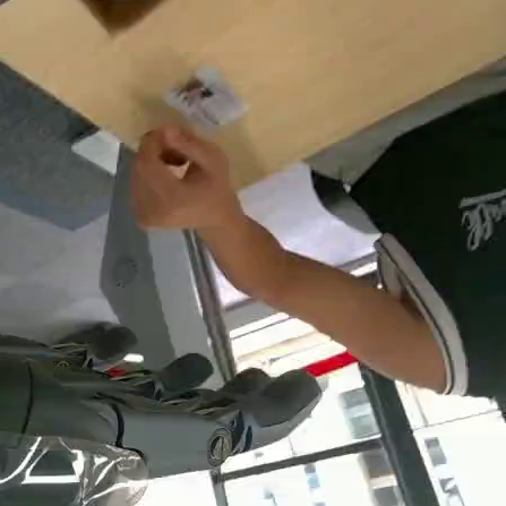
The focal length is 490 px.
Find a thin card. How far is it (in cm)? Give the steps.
Location: (207, 101)
Edges: (188, 118), (227, 85)
Apparent span = sqrt((227 - 188)**2 + (118 - 85)**2) = 51 px
Real span ~ 5.1 cm
Depth = focal length * real span / apparent span = 490 * 5.1 / 51 = 49.0 cm
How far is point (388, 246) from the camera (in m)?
0.767
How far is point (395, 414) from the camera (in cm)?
294.1
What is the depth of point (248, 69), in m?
0.445
